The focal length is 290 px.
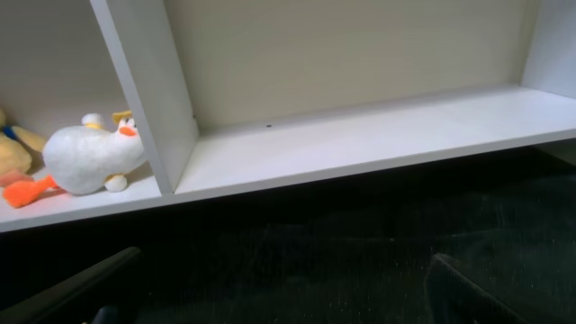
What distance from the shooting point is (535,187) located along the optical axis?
1.152ft

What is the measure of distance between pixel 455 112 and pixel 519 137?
0.093m

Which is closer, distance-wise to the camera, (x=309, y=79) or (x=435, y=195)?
(x=435, y=195)

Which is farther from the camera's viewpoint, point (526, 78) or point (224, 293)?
point (526, 78)

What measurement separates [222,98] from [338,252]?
272 mm

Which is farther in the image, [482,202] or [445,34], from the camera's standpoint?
[445,34]

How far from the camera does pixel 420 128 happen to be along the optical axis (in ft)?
1.200

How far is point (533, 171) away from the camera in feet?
1.236

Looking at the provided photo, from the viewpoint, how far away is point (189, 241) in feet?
1.161

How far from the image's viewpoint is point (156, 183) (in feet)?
1.062

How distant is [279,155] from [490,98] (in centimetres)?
32.5

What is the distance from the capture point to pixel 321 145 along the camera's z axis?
14.13 inches

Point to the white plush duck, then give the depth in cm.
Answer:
(90, 161), 29.6 cm

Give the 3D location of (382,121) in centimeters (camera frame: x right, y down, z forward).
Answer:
(12.7, -5.8, 39.5)

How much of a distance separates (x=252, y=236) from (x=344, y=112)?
22.6cm

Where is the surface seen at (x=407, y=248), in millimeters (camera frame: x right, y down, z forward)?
(122, 86, 300)

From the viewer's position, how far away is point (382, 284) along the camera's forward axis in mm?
270

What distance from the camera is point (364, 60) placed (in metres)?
0.434

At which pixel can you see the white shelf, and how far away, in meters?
(360, 144), 0.346 meters
